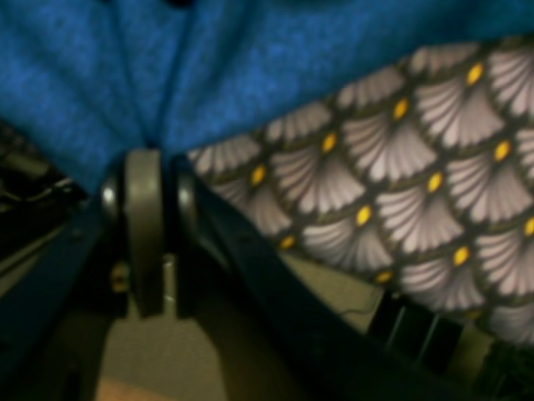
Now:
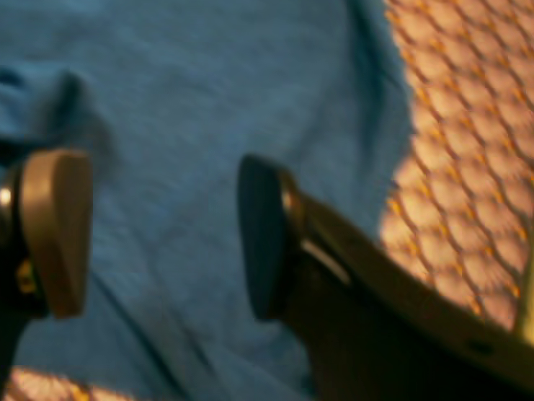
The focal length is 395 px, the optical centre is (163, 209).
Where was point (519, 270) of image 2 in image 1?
out of view
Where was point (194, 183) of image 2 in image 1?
out of view
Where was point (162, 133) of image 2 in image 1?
out of view
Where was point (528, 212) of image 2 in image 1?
out of view
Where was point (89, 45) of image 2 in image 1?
out of view
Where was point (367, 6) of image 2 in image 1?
out of view
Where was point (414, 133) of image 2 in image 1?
out of view
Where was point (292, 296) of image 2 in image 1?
on the gripper
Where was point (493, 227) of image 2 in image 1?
out of view
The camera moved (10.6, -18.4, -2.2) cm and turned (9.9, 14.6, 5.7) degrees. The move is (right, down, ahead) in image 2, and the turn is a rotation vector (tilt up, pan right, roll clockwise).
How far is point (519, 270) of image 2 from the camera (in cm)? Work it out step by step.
Match in image 1: out of view, so can't triangulate
Estimated depth: about 27.0 cm
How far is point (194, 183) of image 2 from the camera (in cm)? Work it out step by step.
Match in image 1: out of view, so can't triangulate
Estimated depth: about 21.1 cm
